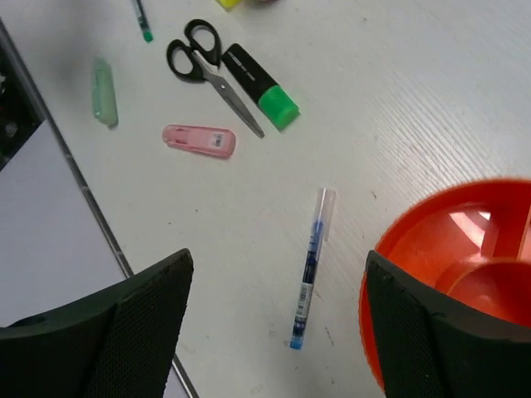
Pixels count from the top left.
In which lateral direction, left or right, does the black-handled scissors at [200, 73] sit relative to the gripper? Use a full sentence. The side of the gripper that the black-handled scissors at [200, 73] is on is the left.
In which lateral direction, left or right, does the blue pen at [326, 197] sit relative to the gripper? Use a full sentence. The side of the gripper that the blue pen at [326, 197] is on is the right.
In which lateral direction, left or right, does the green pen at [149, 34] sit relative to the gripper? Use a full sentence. The side of the gripper that the green pen at [149, 34] is on is the left.
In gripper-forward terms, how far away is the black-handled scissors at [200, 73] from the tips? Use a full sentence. The black-handled scissors at [200, 73] lies ahead of the gripper tips, along the gripper axis, by 27.2 cm.
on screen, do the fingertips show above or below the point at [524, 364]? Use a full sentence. The fingertips appear above the point at [524, 364] in the picture.
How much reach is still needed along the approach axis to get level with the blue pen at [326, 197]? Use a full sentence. The approach-axis offset between the TCP and the blue pen at [326, 197] is 13.4 cm.
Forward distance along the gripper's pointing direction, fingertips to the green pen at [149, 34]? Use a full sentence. The along-axis distance from the fingertips to the green pen at [149, 34] works out to 33.8 cm.
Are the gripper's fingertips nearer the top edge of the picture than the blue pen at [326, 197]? No.
